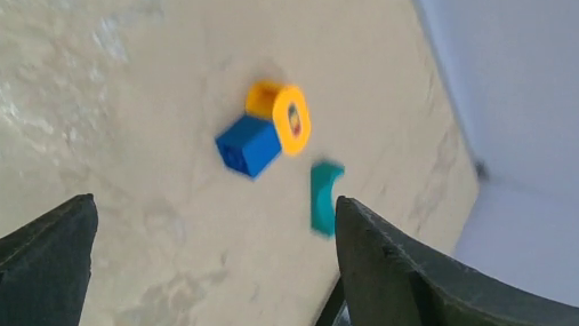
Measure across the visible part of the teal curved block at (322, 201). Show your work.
Actual size ≈ 7.9 cm
Opposite edges: (318, 232), (329, 160)
Apparent size = sqrt((329 - 318)^2 + (232 - 160)^2) = 73 px
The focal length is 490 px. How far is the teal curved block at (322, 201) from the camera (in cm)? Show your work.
Depth = focal length * actual size / apparent size = 490 * 7.9 / 73 = 53.0 cm
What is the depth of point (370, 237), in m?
0.110
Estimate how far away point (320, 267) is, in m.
0.555
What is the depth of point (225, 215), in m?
0.422
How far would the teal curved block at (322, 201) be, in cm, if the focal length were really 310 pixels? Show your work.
Depth = focal length * actual size / apparent size = 310 * 7.9 / 73 = 33.5 cm
